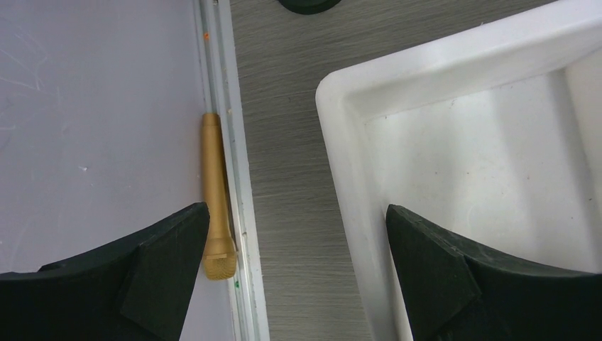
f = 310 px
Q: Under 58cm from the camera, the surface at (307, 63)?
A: Yes.
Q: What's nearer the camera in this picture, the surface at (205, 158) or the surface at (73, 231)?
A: surface at (73, 231)
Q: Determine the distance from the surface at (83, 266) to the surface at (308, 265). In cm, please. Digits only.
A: 33.2
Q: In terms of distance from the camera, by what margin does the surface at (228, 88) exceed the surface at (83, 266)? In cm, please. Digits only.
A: 34.8
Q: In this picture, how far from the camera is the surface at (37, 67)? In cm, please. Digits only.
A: 24.5
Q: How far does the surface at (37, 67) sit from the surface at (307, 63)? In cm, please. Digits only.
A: 25.9
